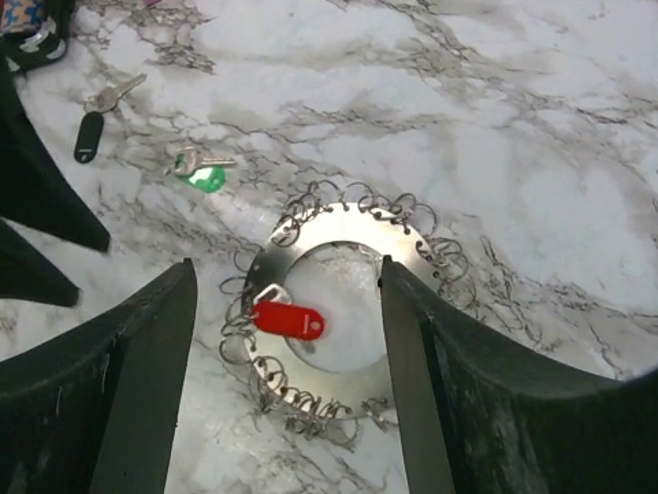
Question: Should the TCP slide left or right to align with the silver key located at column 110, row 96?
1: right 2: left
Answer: 2

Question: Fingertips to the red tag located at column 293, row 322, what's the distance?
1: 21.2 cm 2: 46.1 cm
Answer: 1

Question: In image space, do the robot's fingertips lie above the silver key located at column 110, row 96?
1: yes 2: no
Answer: 2

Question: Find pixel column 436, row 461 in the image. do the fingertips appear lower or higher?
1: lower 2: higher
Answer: 2

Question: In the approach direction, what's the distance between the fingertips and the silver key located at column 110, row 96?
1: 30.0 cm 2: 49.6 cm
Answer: 1

